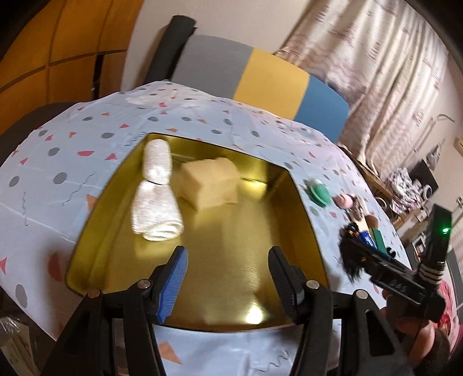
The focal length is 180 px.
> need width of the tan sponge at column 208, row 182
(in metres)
0.086
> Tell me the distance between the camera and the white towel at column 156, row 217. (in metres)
0.186
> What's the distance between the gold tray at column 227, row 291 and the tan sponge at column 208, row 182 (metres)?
0.136
